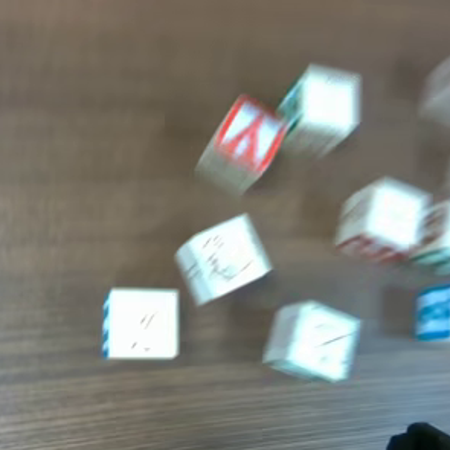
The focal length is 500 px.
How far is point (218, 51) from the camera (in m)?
0.281
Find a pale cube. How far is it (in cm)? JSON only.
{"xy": [223, 261], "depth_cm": 22.8}
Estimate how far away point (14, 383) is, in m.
0.229
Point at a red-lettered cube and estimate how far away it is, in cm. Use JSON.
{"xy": [244, 145], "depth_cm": 24.0}
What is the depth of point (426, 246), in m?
0.267
